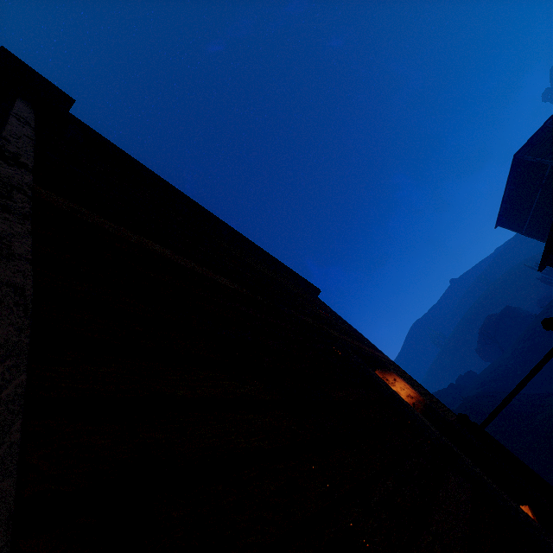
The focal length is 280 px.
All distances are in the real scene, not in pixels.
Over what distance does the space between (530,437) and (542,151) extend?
20.8 meters

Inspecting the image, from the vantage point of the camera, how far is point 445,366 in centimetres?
7381

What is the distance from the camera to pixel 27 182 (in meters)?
1.45

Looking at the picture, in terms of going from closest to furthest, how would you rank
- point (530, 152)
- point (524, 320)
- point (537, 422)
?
point (530, 152), point (537, 422), point (524, 320)

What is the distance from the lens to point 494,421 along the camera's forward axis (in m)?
24.1

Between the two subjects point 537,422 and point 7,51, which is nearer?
point 7,51

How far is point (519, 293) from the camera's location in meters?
61.6

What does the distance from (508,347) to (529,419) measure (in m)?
22.8

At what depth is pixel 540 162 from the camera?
61.5 ft

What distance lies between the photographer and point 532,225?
75.4ft

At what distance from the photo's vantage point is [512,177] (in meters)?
21.1

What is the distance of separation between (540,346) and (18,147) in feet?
160

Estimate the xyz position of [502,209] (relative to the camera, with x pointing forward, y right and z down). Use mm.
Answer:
(23969, 19587, -5805)

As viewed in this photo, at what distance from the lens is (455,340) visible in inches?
2844

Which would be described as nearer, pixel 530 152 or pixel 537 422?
pixel 530 152

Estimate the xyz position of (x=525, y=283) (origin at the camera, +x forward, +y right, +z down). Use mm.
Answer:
(61906, 55812, 1644)

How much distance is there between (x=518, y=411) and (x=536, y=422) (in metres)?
2.58

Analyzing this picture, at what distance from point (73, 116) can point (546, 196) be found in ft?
92.5

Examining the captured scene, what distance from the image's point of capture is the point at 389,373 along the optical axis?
442 centimetres

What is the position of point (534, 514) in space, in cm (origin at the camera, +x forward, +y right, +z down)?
(281, 262, 242)

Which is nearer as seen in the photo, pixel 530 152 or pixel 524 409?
pixel 530 152

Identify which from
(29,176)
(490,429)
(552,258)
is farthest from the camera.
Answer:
(490,429)

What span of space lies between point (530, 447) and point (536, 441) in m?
0.69
